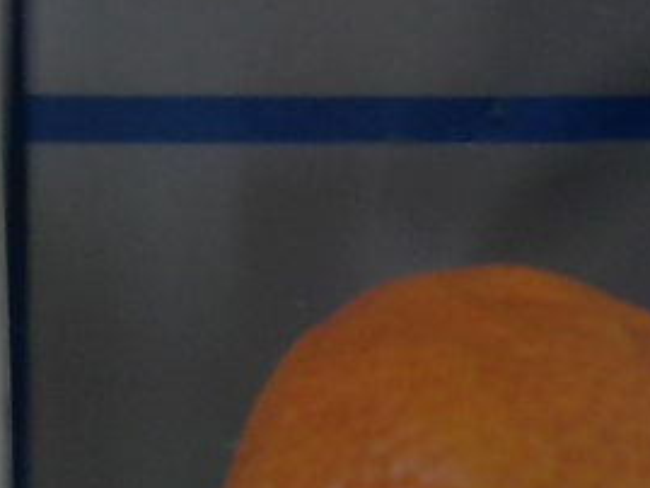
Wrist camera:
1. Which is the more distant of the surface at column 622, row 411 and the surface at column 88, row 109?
the surface at column 88, row 109
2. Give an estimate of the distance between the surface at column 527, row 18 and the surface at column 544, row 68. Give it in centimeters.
about 1.1 cm
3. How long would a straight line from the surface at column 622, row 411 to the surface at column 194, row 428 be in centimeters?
about 14.7 cm
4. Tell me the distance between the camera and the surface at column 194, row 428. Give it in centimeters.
about 24.9 cm
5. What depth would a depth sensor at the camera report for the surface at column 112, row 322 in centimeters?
about 24.0 cm
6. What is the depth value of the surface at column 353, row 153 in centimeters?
about 23.5 cm
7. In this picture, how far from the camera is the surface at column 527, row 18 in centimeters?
about 23.1 cm
